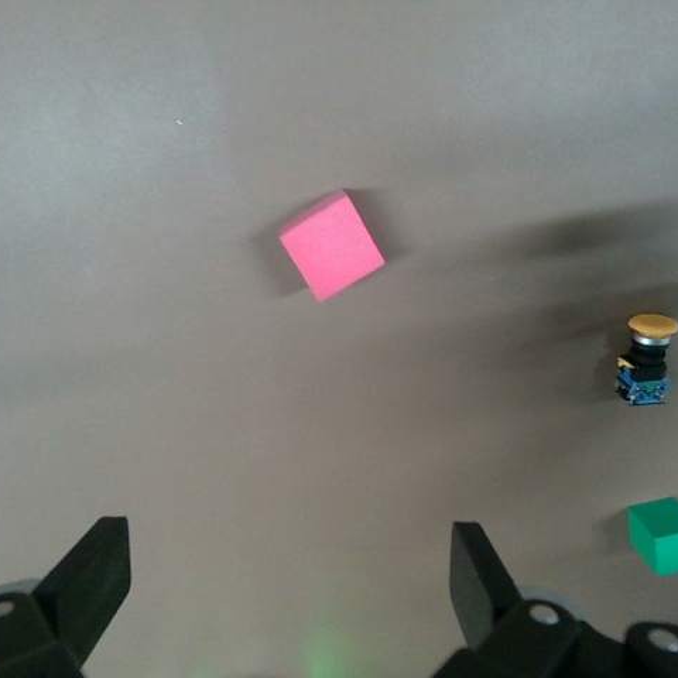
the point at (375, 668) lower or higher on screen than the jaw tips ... Lower
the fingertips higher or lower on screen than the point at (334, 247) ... Lower
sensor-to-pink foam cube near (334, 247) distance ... 411 millimetres
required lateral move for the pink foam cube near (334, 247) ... Right
